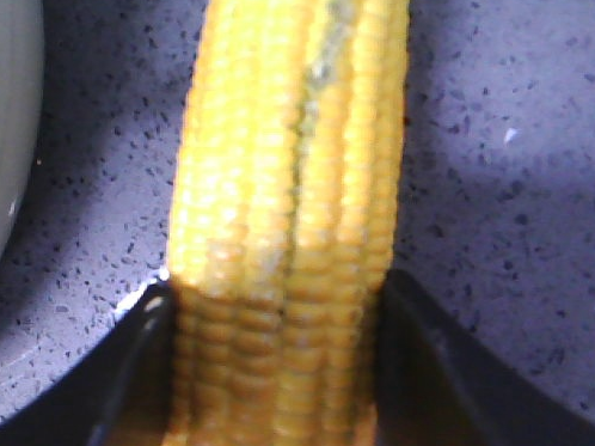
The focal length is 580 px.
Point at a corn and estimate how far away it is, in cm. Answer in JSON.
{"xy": [283, 211], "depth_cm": 9.3}
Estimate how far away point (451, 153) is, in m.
0.13
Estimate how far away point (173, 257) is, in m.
0.10
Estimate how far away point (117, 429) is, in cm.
7.3
